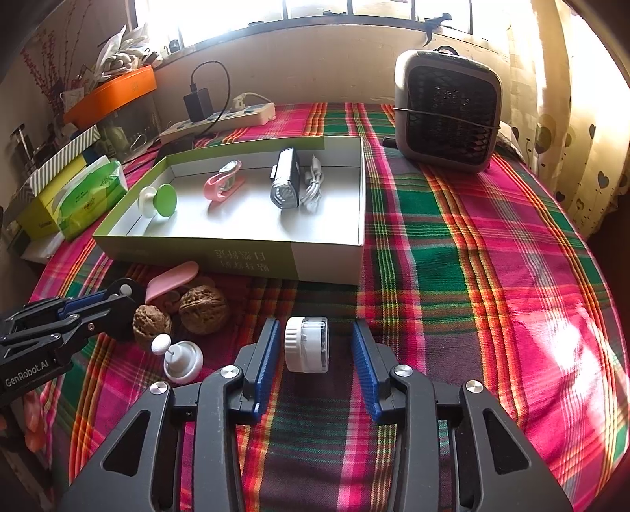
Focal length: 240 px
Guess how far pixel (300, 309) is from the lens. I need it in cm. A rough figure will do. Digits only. 14
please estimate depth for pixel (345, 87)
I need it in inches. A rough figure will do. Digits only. 17
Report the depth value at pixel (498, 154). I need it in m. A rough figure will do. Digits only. 0.27
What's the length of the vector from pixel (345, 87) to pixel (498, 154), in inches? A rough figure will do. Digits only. 14
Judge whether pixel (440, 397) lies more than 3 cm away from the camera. Yes
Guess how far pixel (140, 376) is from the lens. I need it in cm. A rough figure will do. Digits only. 11
